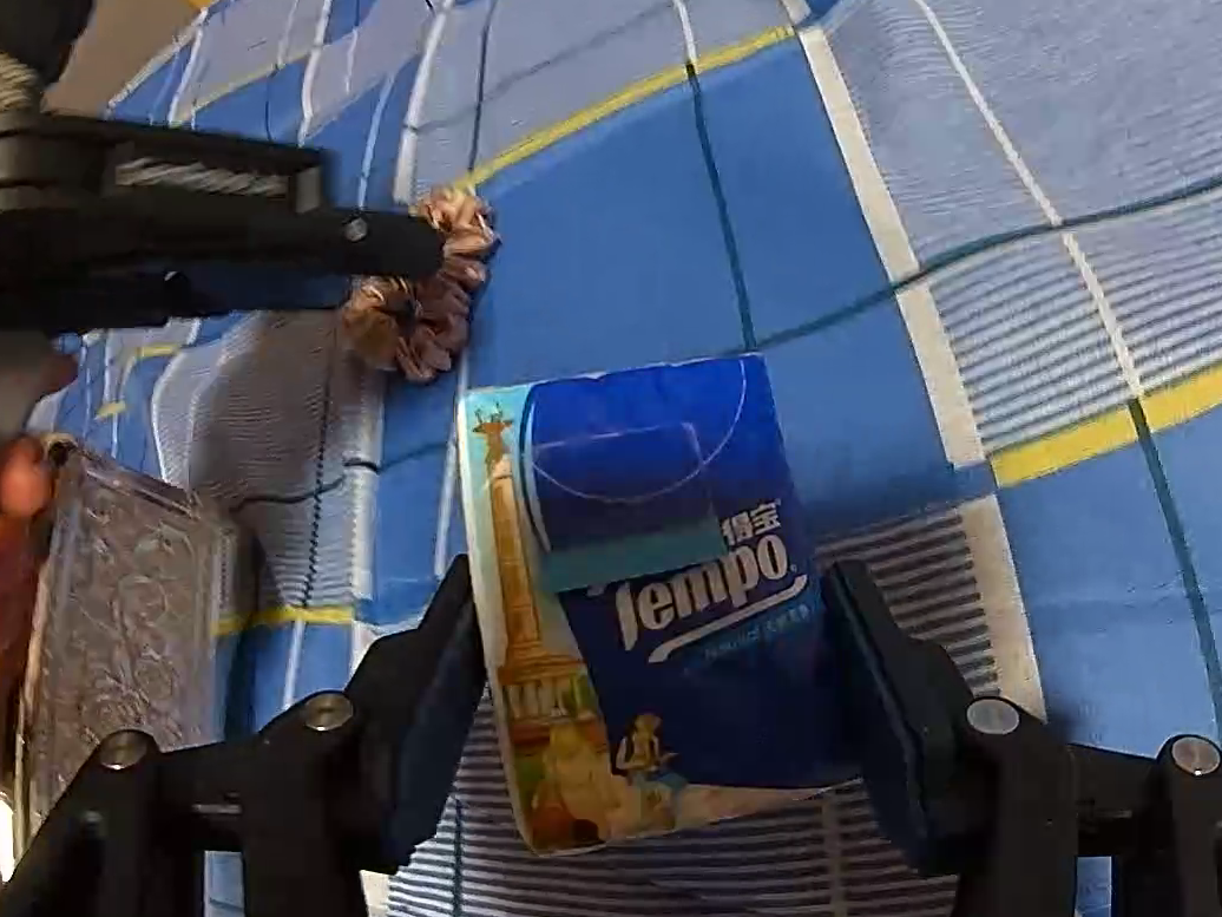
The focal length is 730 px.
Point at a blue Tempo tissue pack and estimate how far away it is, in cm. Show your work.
Pixel: (646, 578)
Edge pixels: (482, 626), (815, 567)
Apparent size = sqrt((815 - 482)^2 + (626 - 567)^2) = 338 px
Actual size: about 4.9 cm
Depth = focal length * actual size / apparent size = 730 * 4.9 / 338 = 10.6 cm
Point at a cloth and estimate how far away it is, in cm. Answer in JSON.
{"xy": [1118, 110], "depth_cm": 14.8}
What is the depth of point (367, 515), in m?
0.22
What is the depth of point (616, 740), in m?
0.09
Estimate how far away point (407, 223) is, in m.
0.19
